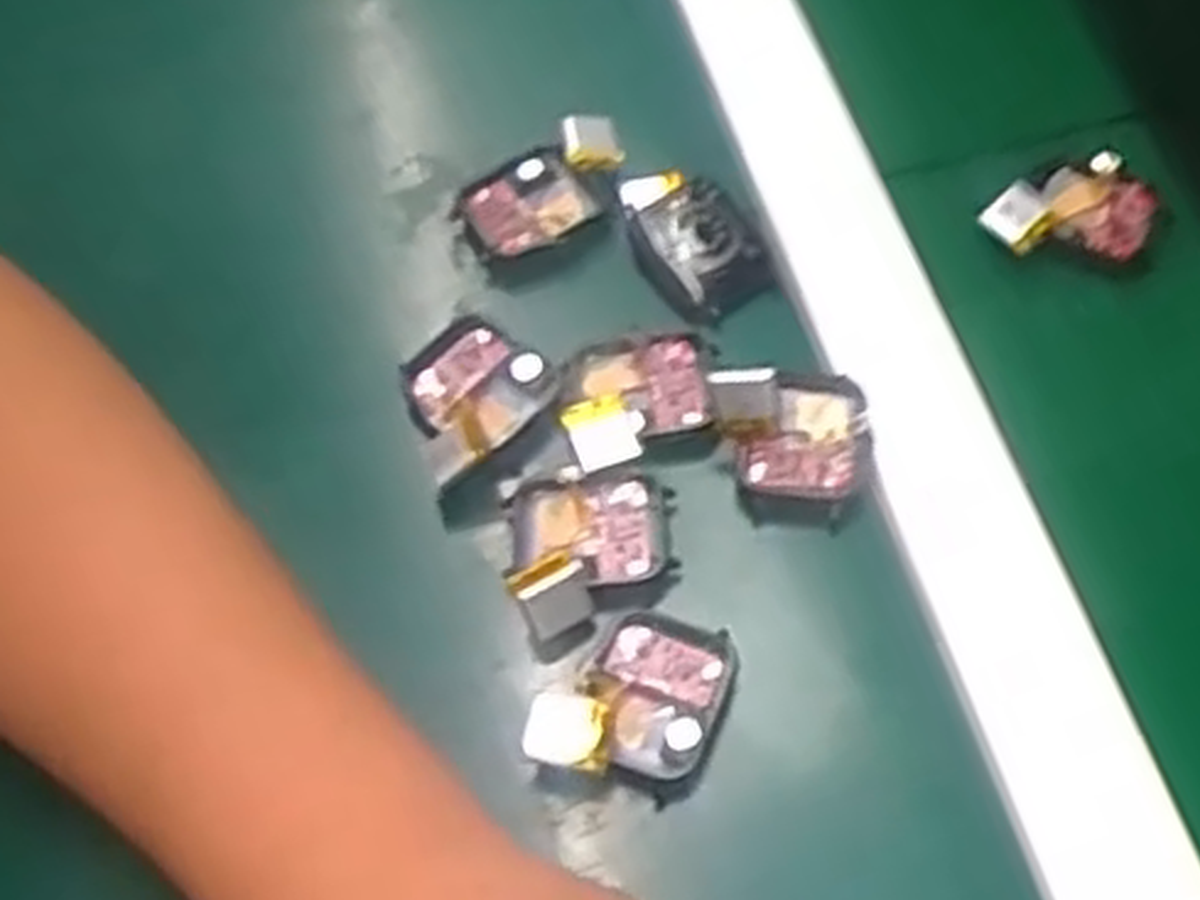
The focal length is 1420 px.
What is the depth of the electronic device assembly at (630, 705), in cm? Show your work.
Edges: (534, 697), (716, 744)
True size ≈ 5.0 cm
Apparent size = sqrt((716 - 534)^2 + (744 - 697)^2) = 188 px
Depth = focal length * true size / apparent size = 1420 * 5.0 / 188 = 37.8 cm
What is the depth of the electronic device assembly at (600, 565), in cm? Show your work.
Edges: (551, 478), (551, 660)
True size ≈ 5.1 cm
Apparent size = 660 - 478 = 182 px
Depth = focal length * true size / apparent size = 1420 * 5.1 / 182 = 39.8 cm
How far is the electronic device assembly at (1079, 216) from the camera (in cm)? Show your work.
Edges: (981, 209), (1155, 231)
True size ≈ 5.8 cm
Apparent size = sqrt((1155 - 981)^2 + (231 - 209)^2) = 175 px
Depth = focal length * true size / apparent size = 1420 * 5.8 / 175 = 47.1 cm
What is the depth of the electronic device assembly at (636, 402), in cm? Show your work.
Edges: (559, 404), (712, 405)
True size ≈ 4.5 cm
Apparent size = sqrt((712 - 559)^2 + (405 - 404)^2) = 153 px
Depth = focal length * true size / apparent size = 1420 * 4.5 / 153 = 41.8 cm
